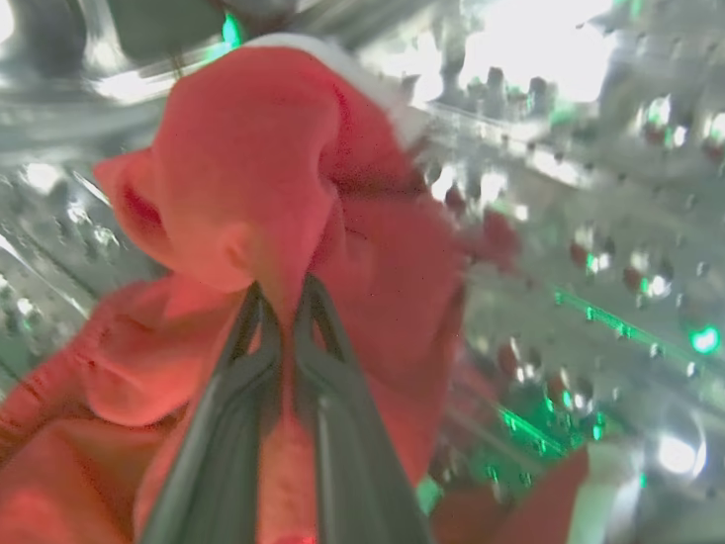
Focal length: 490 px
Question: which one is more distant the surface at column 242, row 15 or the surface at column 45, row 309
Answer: The surface at column 242, row 15.

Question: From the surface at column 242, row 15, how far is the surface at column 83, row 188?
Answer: Roughly 123 mm.

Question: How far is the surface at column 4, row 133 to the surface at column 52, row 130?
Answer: Roughly 22 mm.

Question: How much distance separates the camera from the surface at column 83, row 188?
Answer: Roughly 221 mm.

